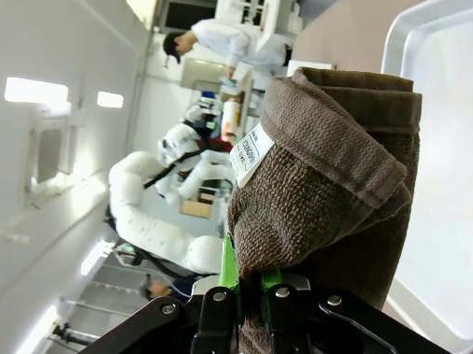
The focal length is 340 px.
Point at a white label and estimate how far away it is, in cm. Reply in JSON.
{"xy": [253, 153], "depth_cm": 12.4}
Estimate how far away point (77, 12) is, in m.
2.978
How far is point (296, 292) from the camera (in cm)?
9.7
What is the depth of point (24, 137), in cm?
244.7
